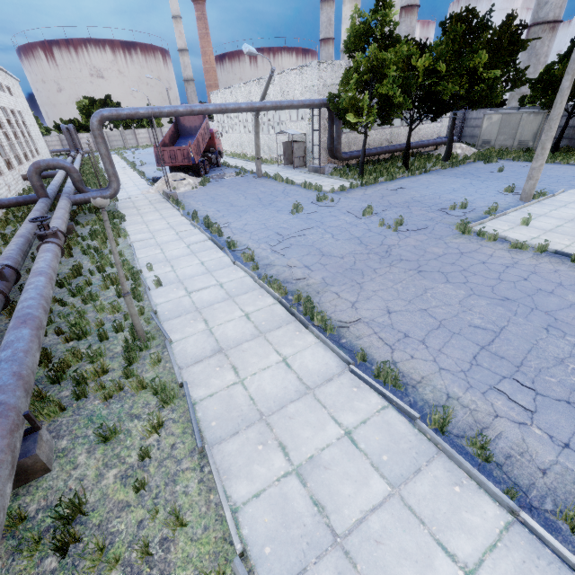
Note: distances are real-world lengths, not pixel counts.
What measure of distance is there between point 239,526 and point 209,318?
475 cm

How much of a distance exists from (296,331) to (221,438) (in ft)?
9.71

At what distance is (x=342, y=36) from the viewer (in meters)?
41.8

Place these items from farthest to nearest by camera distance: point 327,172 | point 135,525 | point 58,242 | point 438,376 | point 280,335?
point 327,172 → point 58,242 → point 280,335 → point 438,376 → point 135,525

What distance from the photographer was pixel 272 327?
23.5ft

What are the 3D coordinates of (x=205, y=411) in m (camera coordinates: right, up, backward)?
(-1.49, -2.24, -5.21)

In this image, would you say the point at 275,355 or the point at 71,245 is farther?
the point at 71,245

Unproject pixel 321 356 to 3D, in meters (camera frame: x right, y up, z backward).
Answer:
(0.72, -1.47, -6.14)

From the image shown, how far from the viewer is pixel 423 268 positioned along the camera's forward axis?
9281mm

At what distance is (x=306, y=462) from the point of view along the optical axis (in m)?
4.31

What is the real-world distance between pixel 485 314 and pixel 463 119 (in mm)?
38141

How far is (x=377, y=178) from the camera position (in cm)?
2142

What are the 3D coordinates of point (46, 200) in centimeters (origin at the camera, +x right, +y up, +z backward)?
(-1339, 481, -1596)

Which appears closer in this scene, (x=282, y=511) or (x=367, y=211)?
(x=282, y=511)

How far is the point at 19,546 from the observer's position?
12.0 feet

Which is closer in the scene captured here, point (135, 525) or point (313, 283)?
point (135, 525)

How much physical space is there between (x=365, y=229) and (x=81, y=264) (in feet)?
37.2

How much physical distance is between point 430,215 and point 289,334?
1063 cm

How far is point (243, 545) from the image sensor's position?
354 centimetres

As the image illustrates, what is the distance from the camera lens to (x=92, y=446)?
4766mm

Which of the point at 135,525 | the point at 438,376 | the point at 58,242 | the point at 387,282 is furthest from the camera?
the point at 58,242

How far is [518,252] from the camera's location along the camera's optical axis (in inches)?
388

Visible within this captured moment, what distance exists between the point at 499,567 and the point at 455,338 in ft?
13.2
